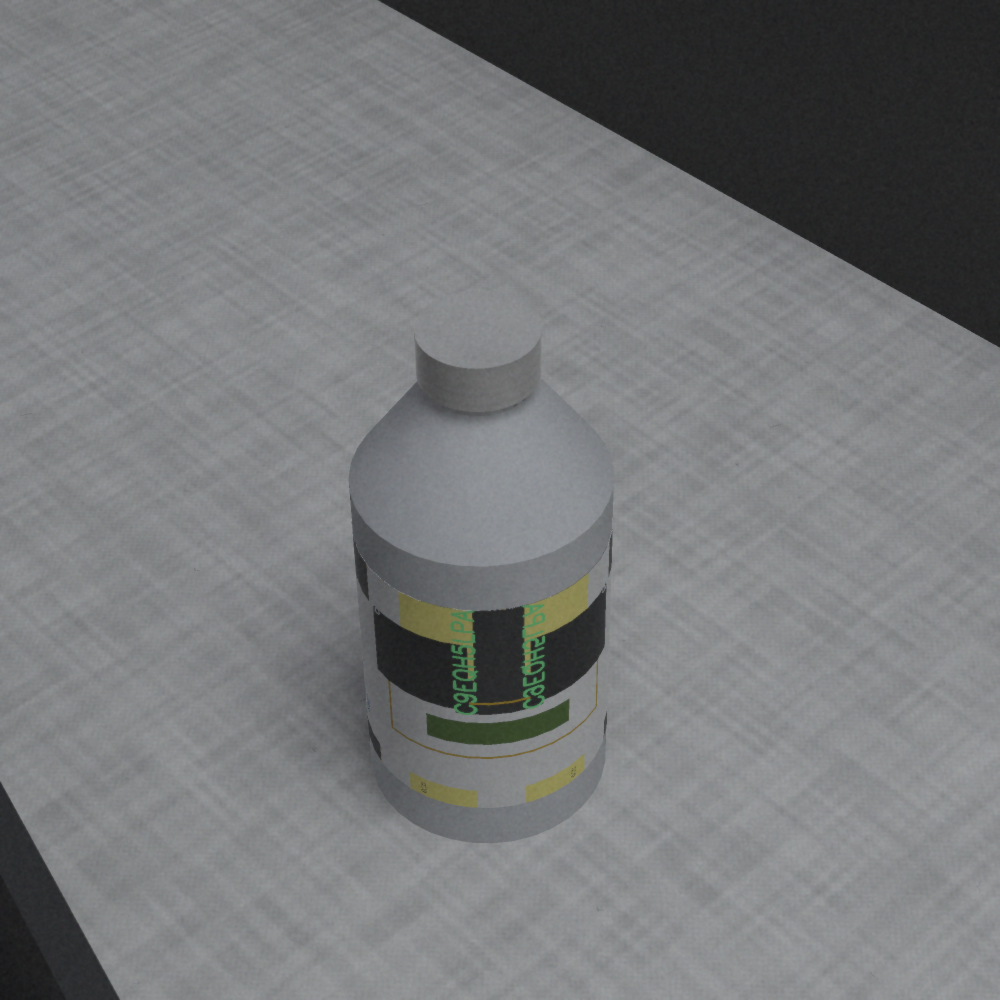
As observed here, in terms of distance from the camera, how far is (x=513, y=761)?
560mm

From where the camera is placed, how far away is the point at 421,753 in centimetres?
56.4

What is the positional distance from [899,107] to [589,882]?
0.30 metres

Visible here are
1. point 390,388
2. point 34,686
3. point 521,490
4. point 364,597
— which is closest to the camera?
point 521,490

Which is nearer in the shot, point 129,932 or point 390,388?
point 129,932

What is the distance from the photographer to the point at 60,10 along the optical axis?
914mm

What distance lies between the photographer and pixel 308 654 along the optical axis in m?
0.63

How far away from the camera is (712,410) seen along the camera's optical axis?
2.342 feet

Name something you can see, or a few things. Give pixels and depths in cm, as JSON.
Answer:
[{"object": "bottle", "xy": [484, 582], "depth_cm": 51.5}]

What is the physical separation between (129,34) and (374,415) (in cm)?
27.2

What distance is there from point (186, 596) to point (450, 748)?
5.16 inches

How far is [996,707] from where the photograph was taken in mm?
615

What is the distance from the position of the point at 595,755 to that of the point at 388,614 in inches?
3.26

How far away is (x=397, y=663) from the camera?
0.55 m

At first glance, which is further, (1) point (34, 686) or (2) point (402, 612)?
(1) point (34, 686)

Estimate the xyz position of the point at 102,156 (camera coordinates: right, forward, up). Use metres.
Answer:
(-0.153, 0.831, 0.133)

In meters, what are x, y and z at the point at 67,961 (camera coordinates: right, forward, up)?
(-0.083, 0.410, -0.088)

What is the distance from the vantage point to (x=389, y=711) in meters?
0.56
